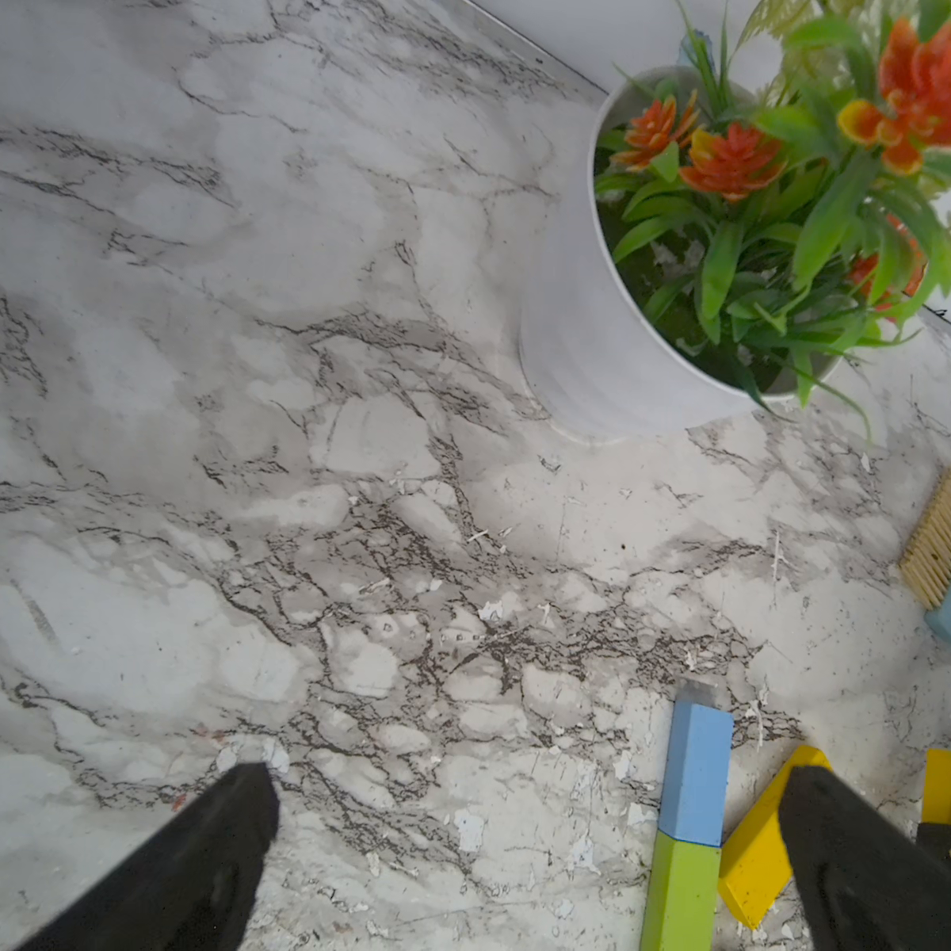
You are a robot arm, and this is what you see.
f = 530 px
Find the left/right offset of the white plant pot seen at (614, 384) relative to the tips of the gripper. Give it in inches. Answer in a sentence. The lateral shift required before the jaws line up with the white plant pot is 1.4 inches to the right.
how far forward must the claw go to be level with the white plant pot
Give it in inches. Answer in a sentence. For the fingertips to be even with the white plant pot, the arm must advance 5.7 inches.
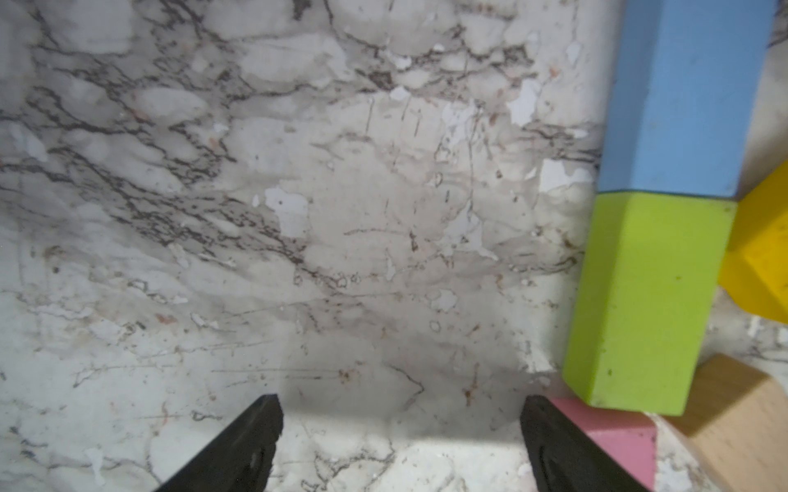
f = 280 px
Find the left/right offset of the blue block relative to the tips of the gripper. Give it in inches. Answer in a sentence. The lateral shift required before the jaws line up with the blue block is 3.0 inches to the right.
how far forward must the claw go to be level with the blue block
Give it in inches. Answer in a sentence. For the fingertips to be even with the blue block, the arm must advance 0.9 inches.
